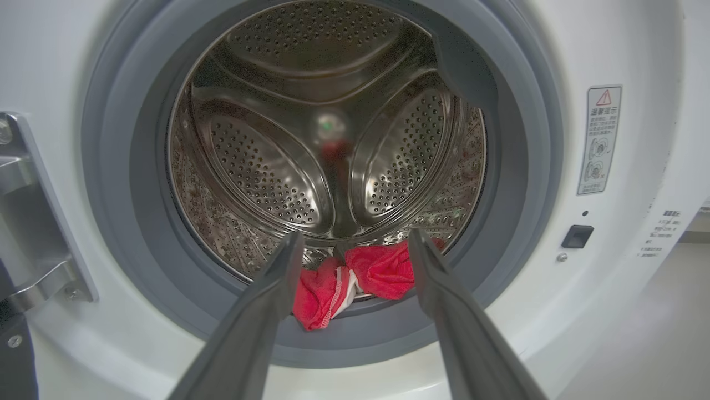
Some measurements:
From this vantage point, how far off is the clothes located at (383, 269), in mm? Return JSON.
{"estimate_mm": 309}
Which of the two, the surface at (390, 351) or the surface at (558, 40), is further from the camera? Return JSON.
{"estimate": "surface at (390, 351)"}
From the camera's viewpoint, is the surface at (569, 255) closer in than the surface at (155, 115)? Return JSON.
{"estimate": false}
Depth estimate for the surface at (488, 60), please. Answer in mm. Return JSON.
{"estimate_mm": 156}
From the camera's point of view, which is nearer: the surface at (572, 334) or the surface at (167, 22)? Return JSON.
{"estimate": "surface at (167, 22)"}
